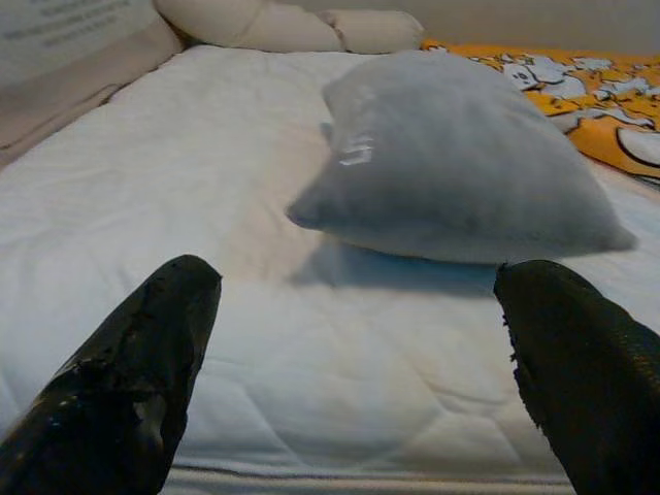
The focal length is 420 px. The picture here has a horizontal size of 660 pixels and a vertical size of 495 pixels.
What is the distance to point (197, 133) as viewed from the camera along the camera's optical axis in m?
0.634

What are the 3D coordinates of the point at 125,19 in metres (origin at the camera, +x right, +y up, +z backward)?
(-0.427, 0.475, -0.876)

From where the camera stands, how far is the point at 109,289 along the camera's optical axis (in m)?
0.356

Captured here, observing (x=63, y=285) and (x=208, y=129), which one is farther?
(x=208, y=129)

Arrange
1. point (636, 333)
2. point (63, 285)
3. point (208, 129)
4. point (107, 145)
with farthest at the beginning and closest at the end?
point (208, 129)
point (107, 145)
point (63, 285)
point (636, 333)

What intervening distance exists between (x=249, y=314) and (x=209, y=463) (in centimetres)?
11.4

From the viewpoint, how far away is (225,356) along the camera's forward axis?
31.8cm

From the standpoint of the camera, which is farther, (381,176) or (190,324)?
(381,176)

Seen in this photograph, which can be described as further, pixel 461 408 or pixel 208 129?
pixel 208 129

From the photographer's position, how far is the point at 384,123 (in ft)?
1.117

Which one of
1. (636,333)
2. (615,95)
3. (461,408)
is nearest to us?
(636,333)

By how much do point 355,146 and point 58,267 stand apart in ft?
0.924

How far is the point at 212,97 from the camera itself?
0.777m

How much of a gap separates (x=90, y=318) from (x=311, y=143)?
390 mm

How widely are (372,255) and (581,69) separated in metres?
1.042

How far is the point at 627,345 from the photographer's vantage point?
0.064 m

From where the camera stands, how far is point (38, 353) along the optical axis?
1.042ft

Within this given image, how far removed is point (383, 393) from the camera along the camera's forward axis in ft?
0.998

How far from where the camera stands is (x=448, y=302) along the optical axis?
0.355 m

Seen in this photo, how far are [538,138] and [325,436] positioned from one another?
279mm

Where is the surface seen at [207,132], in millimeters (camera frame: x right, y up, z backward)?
(-184, 171, -636)

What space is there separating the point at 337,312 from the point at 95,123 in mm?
543

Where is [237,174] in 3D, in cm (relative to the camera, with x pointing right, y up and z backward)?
(-11.5, 8.8, -52.8)
